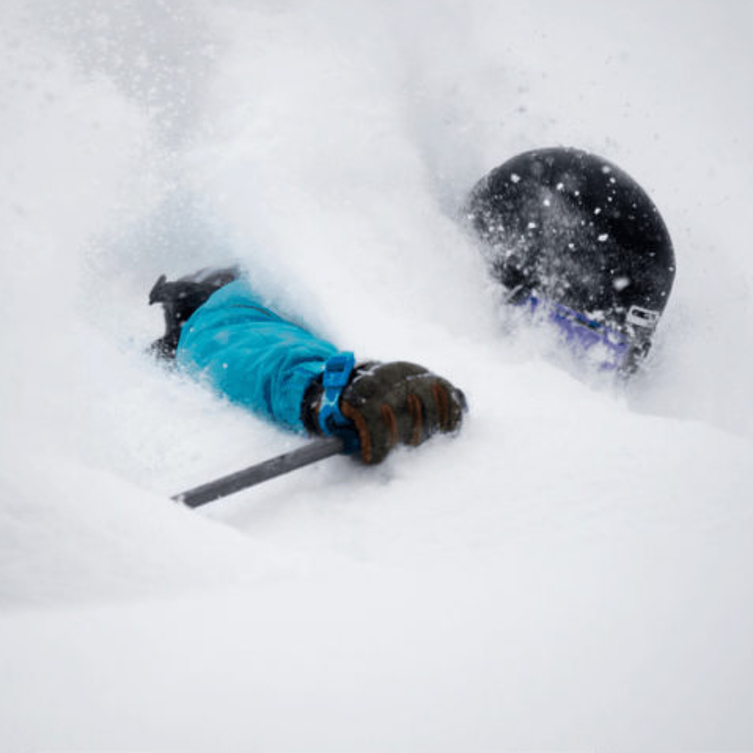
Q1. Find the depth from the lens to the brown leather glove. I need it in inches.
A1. 27

